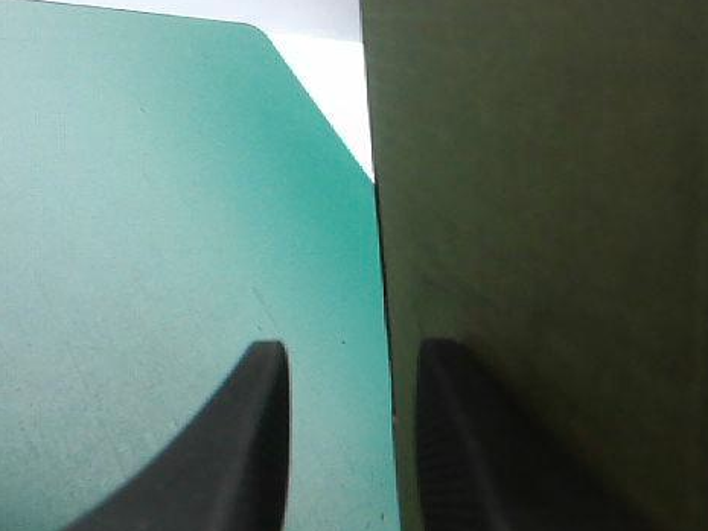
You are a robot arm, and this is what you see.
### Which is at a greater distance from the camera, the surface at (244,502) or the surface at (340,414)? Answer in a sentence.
Of the surface at (244,502) and the surface at (340,414), the one farther from the camera is the surface at (340,414).

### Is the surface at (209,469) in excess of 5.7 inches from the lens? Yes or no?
no

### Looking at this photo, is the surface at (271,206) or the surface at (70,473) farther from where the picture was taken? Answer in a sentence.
For the surface at (271,206) versus the surface at (70,473), the deeper object is the surface at (271,206).

